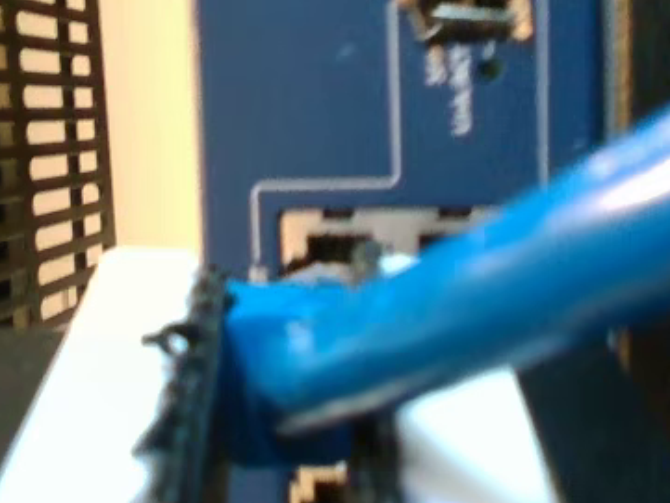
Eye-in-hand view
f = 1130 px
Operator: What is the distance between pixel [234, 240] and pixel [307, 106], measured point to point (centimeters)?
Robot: About 1.7 cm.
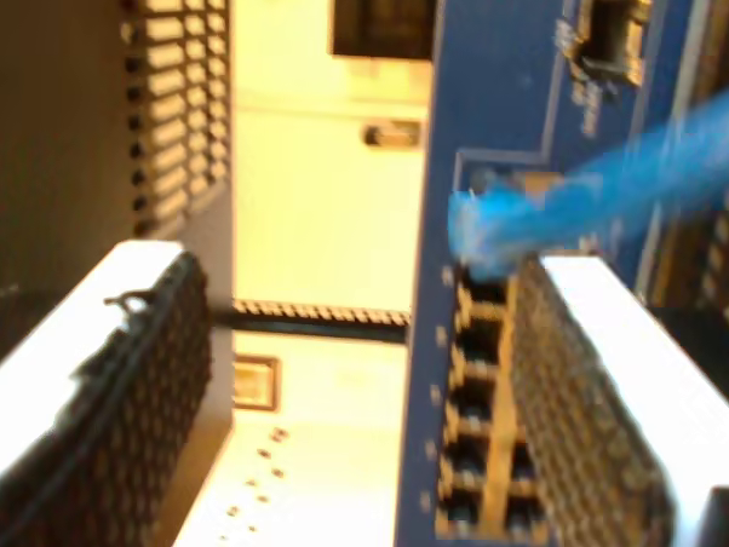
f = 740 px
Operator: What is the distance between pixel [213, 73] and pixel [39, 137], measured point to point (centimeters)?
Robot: About 22.3 cm.
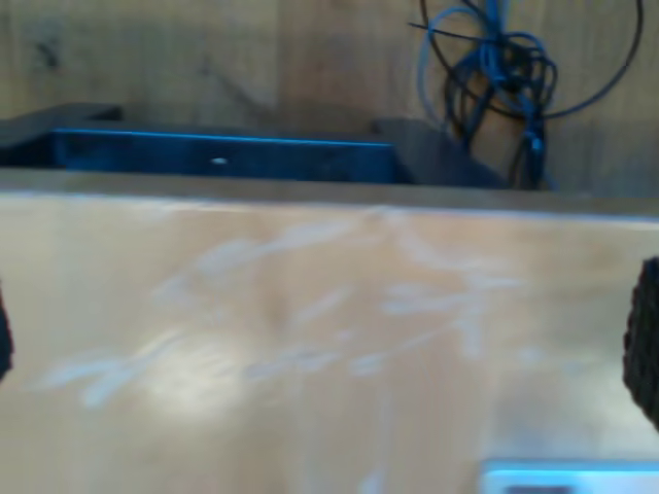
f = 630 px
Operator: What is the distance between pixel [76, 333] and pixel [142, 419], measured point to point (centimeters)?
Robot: About 4.7 cm.
